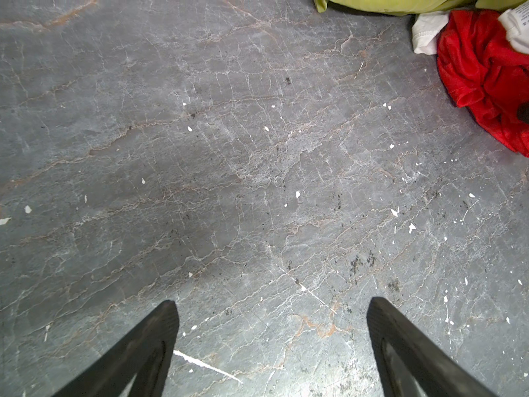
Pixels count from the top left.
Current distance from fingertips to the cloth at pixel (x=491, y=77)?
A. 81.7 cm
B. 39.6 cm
B
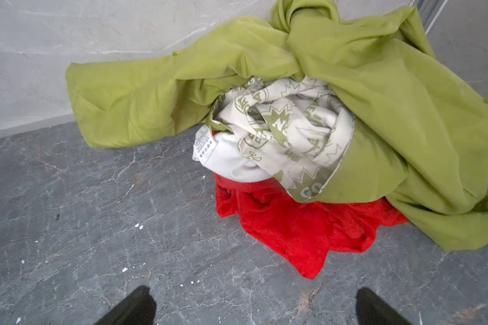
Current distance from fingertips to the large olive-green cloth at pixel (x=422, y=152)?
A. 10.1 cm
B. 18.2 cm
B
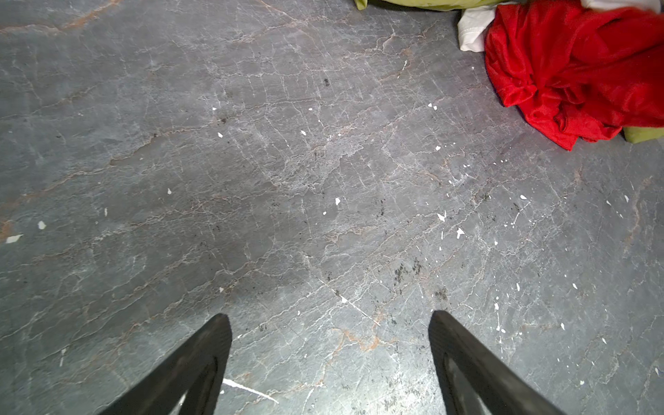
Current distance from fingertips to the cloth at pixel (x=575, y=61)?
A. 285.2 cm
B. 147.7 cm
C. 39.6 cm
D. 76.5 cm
C
